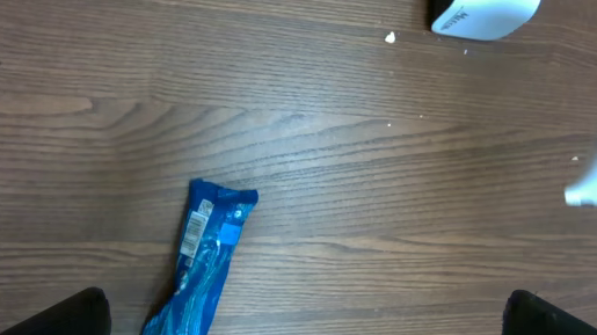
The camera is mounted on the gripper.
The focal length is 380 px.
camera depth of the surface at (482,41) = 41.4 cm.
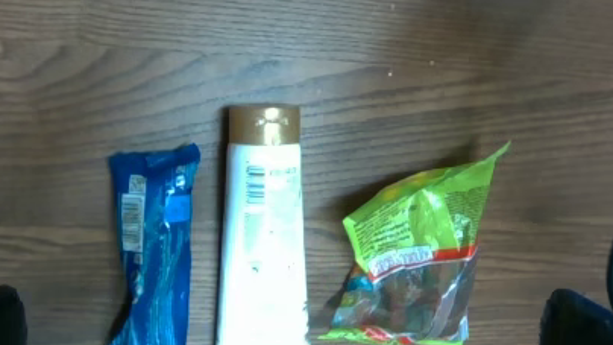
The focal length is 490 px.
camera depth of the surface at (460,98) = 41.0 cm.
